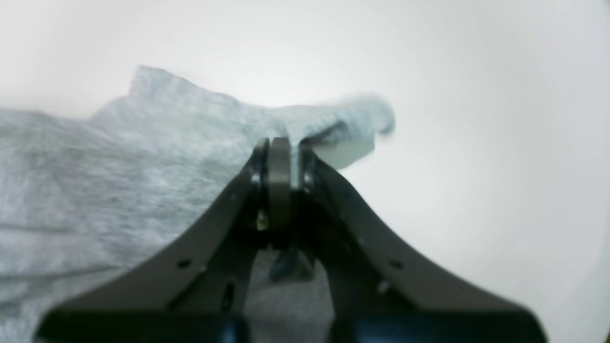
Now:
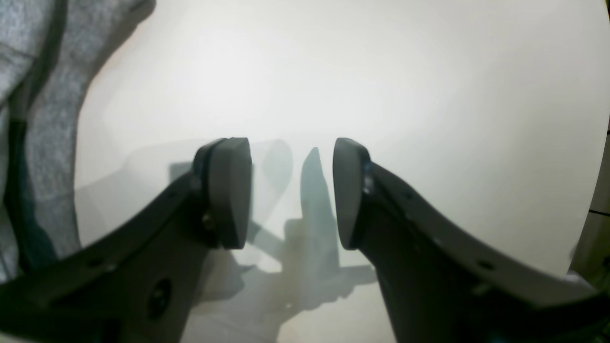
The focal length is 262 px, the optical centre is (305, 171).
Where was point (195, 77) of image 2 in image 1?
out of view
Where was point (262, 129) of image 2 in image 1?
out of view
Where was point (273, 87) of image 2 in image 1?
out of view
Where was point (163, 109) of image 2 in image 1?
out of view
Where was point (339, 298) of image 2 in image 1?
out of view
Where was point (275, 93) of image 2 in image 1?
out of view
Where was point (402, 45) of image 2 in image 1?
out of view
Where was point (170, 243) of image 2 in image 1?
on the gripper
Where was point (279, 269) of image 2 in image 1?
out of view
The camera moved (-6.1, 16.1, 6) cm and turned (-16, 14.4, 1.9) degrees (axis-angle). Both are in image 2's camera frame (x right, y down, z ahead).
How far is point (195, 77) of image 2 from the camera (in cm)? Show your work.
Match in image 1: out of view, so can't triangulate
Depth by eye: about 11.5 cm
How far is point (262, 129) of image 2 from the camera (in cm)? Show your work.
Match in image 1: out of view, so can't triangulate
Depth by eye: about 12.8 cm
